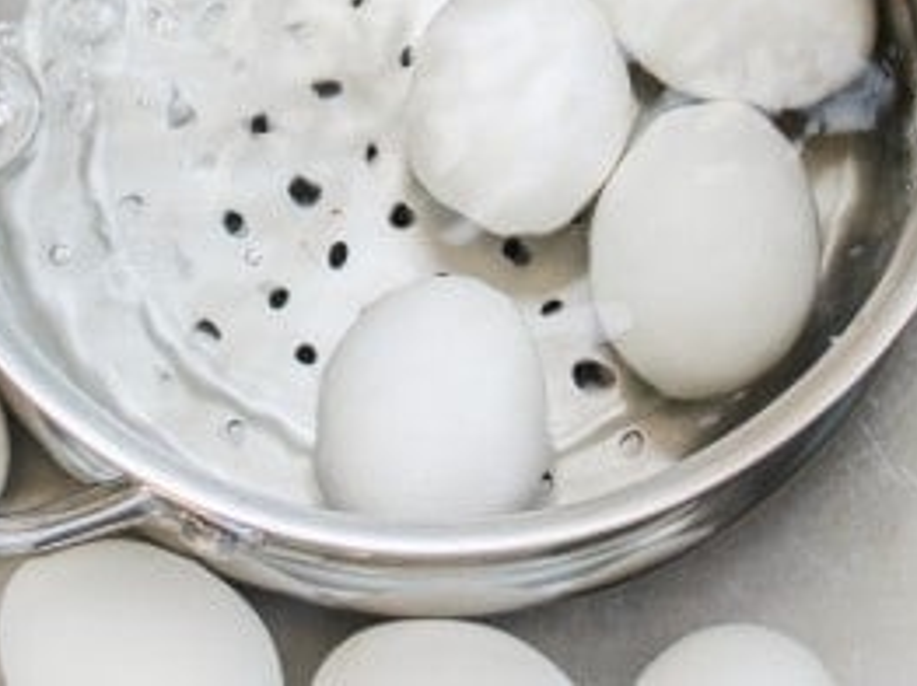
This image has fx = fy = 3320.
will need to grip the white egg at (705, 250), how wide is it
I need it in metres. No need to be exact.
Answer: I'd say 0.04 m.
What distance separates the white egg at (705, 250) from the camera (metres)? No need to be exact.
Answer: It's 0.62 m away.
Distance of the pot rim at (610, 505) from the lens (metres)? No need to be exact.
Answer: About 0.57 m from the camera.
I want to know how far the perforated steamer insert at (288, 19) is from the camera. I need it in metres. No need to be exact.
Answer: Depth: 0.69 m.
